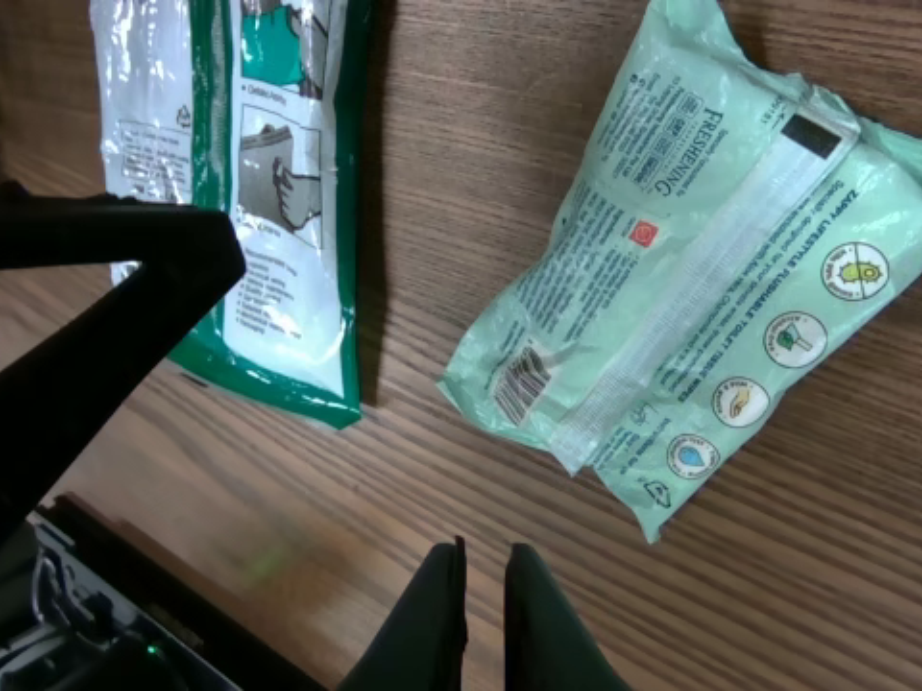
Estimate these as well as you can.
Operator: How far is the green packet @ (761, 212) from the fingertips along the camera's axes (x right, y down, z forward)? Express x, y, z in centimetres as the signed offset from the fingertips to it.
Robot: (6.0, -6.3, 3.9)
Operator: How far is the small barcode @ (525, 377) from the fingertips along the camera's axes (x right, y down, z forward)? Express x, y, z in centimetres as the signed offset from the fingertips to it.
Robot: (1.2, -2.6, 8.1)
